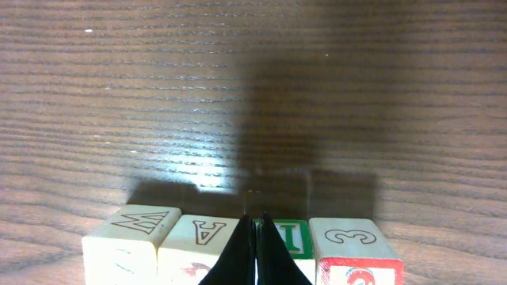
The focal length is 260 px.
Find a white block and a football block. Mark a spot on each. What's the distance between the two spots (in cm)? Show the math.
White block: at (122, 244), depth ~ 9.7 cm
Football block: at (356, 256), depth ~ 9.1 cm
Gap in the image plane ~ 8.6 cm
Depth gap = 9.7 - 9.1 = 0.6 cm
Total distance = sqrt(gap in the image plane**2 + depth gap**2) = sqrt(8.6**2 + 0.6**2) = 8.6 cm
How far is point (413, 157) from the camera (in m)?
0.11
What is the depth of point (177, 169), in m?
0.12
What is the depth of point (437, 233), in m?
0.12
